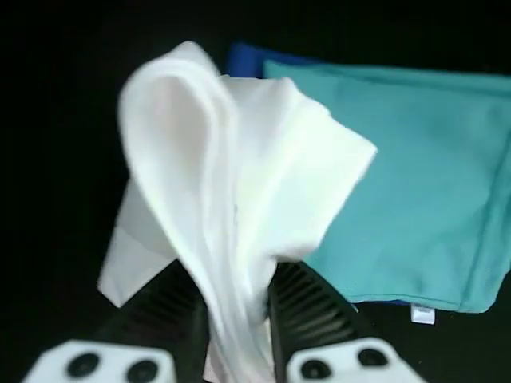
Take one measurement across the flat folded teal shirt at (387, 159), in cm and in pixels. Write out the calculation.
Physical size ≈ 15.6 cm
Opposite edges: (379, 300), (393, 67)
Apparent size = √((393 - 379)² + (300 - 67)²) = 233 px
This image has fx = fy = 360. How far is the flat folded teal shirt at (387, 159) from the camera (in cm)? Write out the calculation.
Depth = focal length × physical size / apparent size = 360 × 15.6 / 233 = 24.1 cm
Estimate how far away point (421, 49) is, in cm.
24.1
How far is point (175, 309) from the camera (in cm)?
9.4
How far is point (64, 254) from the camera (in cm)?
23.3
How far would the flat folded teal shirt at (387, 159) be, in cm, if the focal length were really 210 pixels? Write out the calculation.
Depth = focal length × physical size / apparent size = 210 × 15.6 / 233 = 14.1 cm
